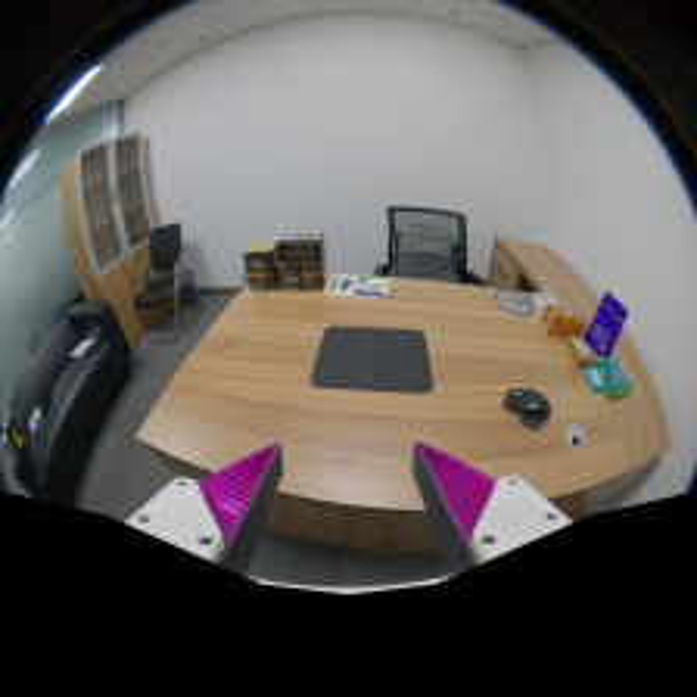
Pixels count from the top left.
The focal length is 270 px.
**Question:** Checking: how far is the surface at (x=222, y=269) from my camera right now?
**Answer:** 221 cm.

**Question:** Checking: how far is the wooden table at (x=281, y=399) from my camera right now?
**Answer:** 54 cm.

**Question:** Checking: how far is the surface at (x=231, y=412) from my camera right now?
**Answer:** 51 cm.

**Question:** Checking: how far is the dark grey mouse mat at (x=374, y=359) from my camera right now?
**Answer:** 62 cm.

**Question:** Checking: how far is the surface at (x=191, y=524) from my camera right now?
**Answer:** 7 cm.

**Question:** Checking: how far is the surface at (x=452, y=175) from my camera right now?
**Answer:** 148 cm.

